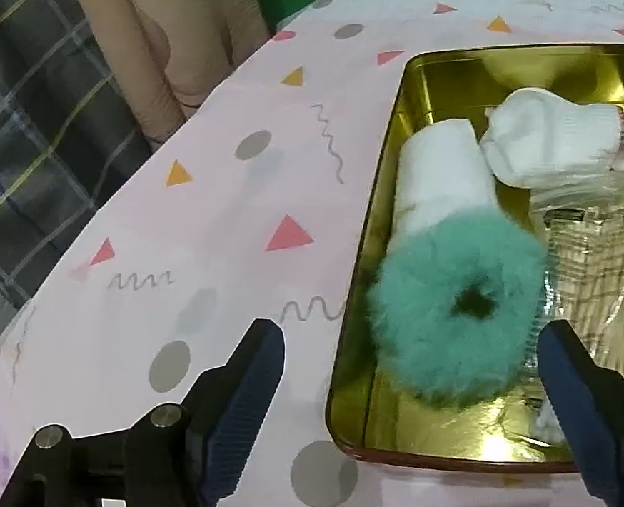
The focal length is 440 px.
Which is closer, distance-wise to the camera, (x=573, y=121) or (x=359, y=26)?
(x=573, y=121)

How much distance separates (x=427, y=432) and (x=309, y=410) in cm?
5.7

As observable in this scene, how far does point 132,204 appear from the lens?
0.352 m

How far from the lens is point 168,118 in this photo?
1.682ft

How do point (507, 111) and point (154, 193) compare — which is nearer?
point (507, 111)

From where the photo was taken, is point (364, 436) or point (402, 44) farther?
point (402, 44)

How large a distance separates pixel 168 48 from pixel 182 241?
26.7 centimetres

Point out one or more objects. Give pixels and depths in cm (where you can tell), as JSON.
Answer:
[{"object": "white rolled cloth", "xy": [442, 177], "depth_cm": 20.7}, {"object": "white glove", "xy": [556, 141], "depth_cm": 18.9}, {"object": "plaid fabric", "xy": [6, 127]}, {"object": "fluffy teal scrunchie", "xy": [460, 298], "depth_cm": 16.6}]

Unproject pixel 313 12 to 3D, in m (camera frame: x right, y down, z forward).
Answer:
(-0.010, -0.283, 0.470)

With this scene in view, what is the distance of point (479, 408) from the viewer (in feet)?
0.553

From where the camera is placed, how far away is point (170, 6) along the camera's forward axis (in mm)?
411

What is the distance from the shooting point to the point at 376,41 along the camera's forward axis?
37.7 cm

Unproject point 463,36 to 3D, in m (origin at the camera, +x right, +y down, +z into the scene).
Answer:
(0.127, -0.191, 0.336)

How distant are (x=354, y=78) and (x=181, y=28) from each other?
0.753 ft

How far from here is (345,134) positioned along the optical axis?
0.305 metres

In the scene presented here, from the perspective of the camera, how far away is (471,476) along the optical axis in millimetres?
155

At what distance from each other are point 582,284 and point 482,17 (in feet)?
1.029

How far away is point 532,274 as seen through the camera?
157 mm
